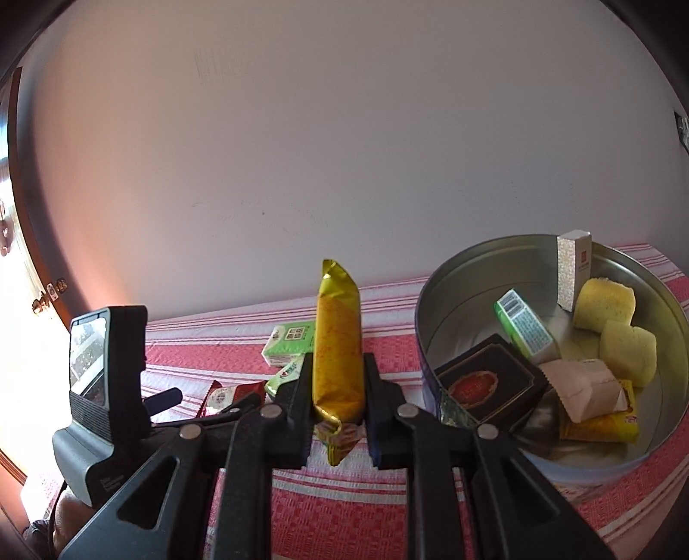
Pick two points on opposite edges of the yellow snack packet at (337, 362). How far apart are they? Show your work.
Real size: about 2.0 cm
Opposite edges: (313, 362), (363, 362)
Apparent size = 363 - 313 = 50 px
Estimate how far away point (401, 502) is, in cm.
12.3
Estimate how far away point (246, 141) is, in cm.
28.8
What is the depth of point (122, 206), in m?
0.372
